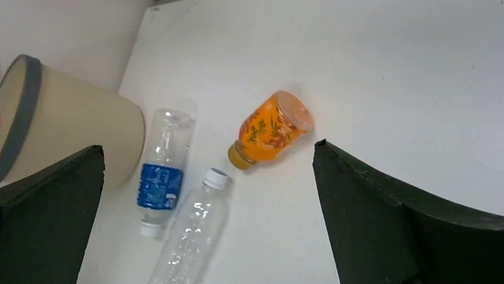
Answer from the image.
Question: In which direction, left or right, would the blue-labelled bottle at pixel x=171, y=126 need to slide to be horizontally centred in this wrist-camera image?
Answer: Right

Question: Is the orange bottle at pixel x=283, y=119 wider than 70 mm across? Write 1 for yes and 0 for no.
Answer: 0

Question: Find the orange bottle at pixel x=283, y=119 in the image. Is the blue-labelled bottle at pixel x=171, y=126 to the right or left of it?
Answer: Left

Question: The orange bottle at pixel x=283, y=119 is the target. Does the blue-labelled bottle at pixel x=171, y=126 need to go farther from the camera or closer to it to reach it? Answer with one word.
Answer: Closer

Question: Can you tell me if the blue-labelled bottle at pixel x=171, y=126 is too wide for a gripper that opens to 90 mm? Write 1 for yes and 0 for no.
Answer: 0

